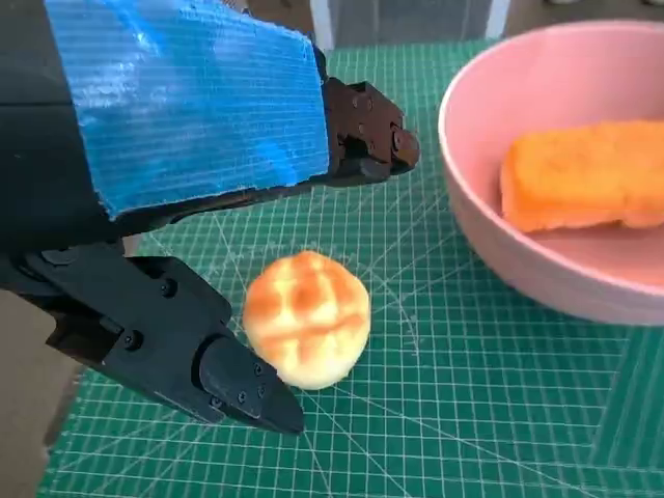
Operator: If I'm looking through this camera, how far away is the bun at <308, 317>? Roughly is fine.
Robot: 22 cm.
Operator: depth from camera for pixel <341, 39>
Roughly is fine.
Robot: 151 cm.
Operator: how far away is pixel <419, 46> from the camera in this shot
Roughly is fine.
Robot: 43 cm.
